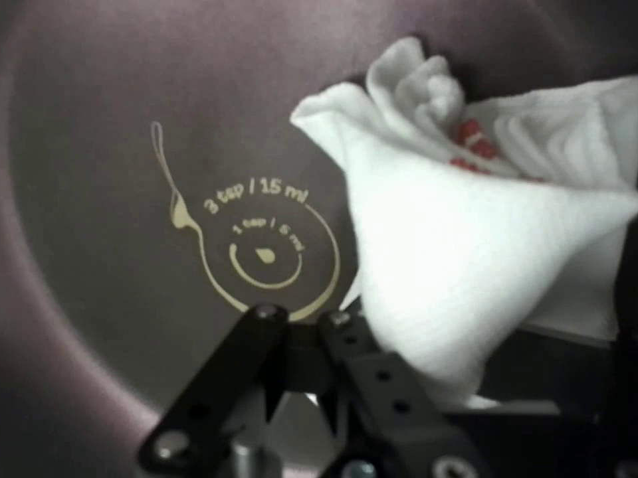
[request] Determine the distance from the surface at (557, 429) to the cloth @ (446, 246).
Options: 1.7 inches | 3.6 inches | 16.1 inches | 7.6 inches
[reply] 1.7 inches
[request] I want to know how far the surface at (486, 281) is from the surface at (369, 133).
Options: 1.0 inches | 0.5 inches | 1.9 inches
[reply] 1.9 inches
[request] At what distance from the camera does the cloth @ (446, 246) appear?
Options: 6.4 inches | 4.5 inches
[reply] 4.5 inches
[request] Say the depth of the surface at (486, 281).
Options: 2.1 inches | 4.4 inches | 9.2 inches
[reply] 4.4 inches
